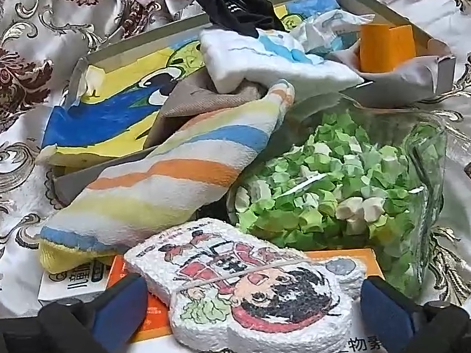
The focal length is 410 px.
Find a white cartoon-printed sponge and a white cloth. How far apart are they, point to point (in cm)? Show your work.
White cartoon-printed sponge: pixel (244, 294), depth ≈ 14.9 cm
White cloth: pixel (236, 59), depth ≈ 27.0 cm
Offset in the image plane ≈ 12.6 cm
Depth offset = 27.0 - 14.9 = 12.1 cm
Distance = √(offset in the image plane² + depth offset²) = √(12.6² + 12.1²) = 17.5 cm
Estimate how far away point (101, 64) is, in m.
0.488
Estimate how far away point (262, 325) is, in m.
0.136
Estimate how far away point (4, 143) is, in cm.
40.1
